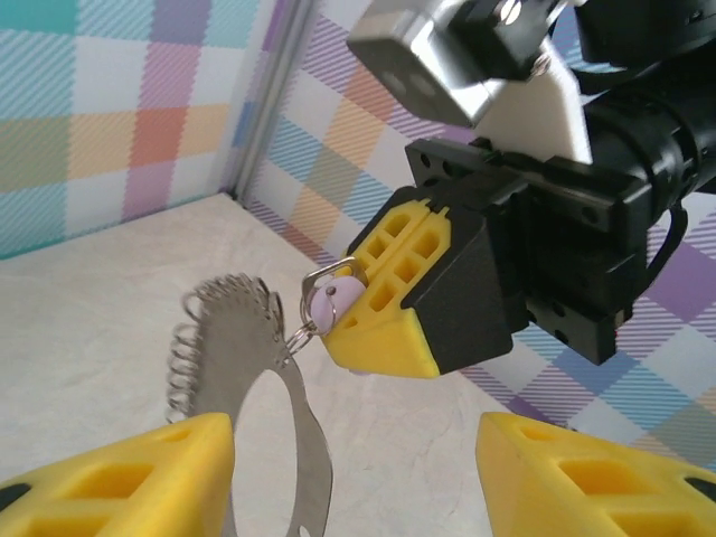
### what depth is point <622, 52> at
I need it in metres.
approximately 0.165 m

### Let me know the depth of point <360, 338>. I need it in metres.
approximately 0.151 m

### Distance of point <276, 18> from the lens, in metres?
approximately 0.679 m

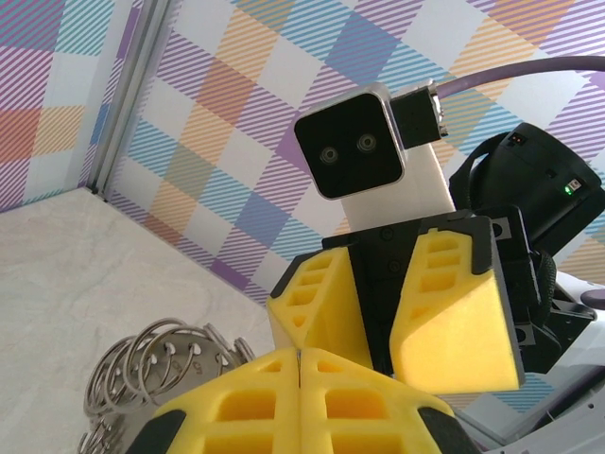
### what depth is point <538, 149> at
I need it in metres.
approximately 0.202 m

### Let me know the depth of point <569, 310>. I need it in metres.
approximately 0.249 m

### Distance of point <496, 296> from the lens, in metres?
approximately 0.101 m

